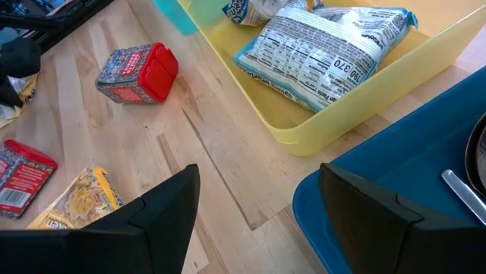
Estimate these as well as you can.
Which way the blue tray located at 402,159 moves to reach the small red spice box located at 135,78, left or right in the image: left.
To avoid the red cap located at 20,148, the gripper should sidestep right.
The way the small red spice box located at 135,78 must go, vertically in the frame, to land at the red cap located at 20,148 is down.
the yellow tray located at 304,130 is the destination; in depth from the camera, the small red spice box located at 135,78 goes closer
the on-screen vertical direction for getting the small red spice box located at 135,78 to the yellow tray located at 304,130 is down
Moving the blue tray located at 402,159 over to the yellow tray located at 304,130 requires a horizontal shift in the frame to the left.
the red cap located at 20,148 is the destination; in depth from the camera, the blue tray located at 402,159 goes farther
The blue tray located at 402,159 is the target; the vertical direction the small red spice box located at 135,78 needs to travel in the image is down.
